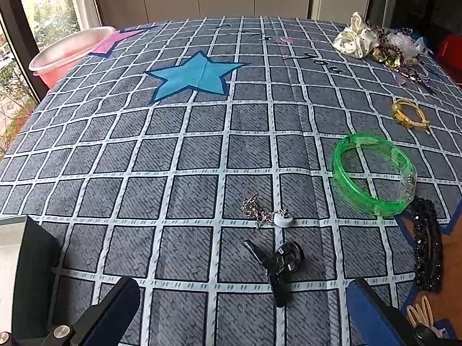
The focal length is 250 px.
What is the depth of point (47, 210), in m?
0.167
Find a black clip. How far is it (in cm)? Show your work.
Location: (287, 258)
Endpoints: (266, 272), (303, 252)
Span in pixels = √((303 - 266)² + (272 - 252)²) = 42 px
Actual span ≈ 2.6 cm
Distance from the camera = focal length · actual span / span in pixels = 250 · 2.6 / 42 = 15.5 cm
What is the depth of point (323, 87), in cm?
24.7
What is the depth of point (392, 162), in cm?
19.1
